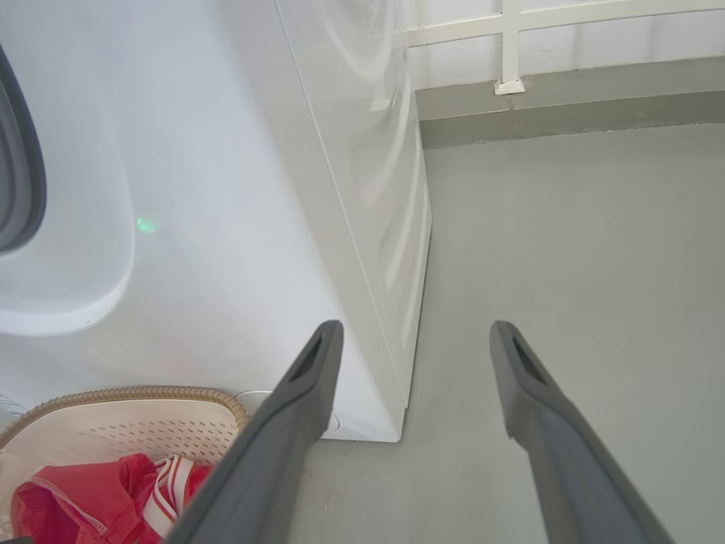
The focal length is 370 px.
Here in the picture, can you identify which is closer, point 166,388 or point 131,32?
point 131,32

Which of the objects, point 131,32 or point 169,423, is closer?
point 131,32

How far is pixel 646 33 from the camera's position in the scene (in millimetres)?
926

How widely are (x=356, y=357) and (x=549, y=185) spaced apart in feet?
2.11

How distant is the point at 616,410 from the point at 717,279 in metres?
0.28

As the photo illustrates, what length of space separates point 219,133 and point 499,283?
0.48m

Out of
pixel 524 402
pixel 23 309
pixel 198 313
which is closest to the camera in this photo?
pixel 524 402

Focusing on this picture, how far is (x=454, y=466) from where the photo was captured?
0.38 metres

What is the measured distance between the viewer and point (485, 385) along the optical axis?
44.5cm

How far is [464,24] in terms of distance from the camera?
92.6cm

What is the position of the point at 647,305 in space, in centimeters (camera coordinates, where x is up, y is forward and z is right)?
(-4.5, 46.8, 39.3)

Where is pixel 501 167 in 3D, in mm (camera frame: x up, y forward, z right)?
(237, 833, 312)

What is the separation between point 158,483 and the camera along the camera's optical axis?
1.275 ft

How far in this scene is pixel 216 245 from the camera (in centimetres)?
23.2

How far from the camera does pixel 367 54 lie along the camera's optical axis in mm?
330

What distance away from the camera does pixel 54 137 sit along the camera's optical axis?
0.745ft

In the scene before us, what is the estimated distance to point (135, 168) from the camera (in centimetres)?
20.5

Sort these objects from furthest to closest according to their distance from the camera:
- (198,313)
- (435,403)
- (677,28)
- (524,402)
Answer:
(677,28), (435,403), (198,313), (524,402)

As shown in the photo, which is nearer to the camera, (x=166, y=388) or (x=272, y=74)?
(x=272, y=74)

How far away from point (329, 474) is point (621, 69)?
1.19m

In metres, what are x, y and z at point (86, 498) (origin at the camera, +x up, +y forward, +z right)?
(-0.198, 0.326, -0.242)

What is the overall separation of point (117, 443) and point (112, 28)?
45.1cm

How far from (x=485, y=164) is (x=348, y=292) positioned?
718 millimetres
